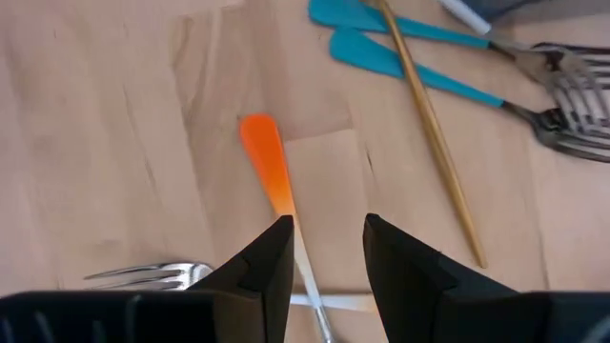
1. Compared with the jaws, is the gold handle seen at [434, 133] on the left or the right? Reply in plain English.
Easy: right.
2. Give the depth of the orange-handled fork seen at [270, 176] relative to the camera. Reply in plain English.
Estimated at 17.2 centimetres.
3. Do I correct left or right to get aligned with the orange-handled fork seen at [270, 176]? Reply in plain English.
Looks like left.
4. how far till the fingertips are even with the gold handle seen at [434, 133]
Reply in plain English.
I'd say 7.0 centimetres.
